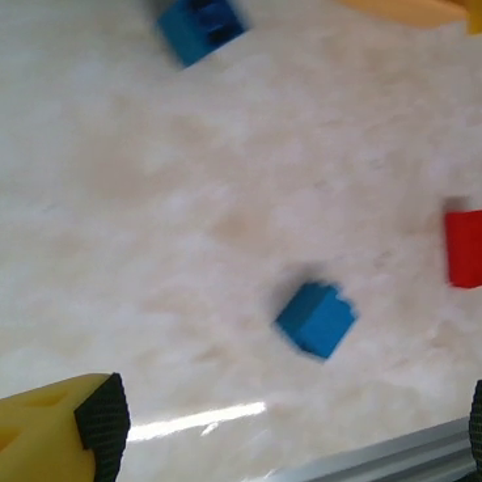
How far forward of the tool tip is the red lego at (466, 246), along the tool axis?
Around 30.2 centimeters forward.
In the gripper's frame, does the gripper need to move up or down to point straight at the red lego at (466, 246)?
The gripper should go down.
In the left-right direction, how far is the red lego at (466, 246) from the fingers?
13.9 centimeters right.
